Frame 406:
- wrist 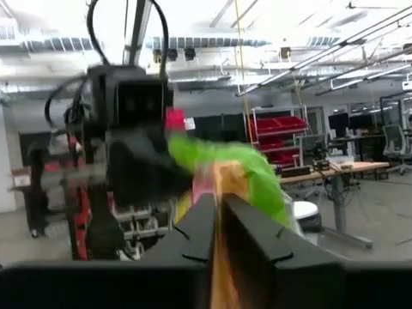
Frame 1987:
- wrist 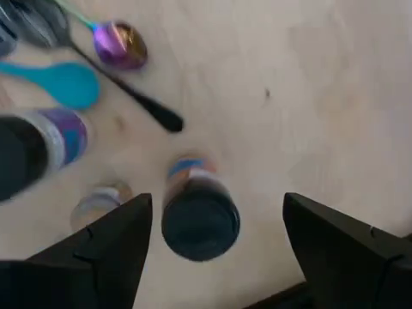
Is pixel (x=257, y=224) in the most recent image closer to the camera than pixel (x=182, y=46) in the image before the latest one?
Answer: Yes
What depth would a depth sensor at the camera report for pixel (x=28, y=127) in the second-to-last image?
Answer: 444 centimetres
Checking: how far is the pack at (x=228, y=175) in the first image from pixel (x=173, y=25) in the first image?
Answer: 416 centimetres
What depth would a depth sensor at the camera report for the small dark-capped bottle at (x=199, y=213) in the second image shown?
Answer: 14 centimetres
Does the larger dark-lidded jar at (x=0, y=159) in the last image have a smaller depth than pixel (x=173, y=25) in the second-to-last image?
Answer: Yes
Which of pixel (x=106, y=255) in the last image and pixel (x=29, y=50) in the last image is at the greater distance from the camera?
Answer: Pixel (x=29, y=50) in the last image
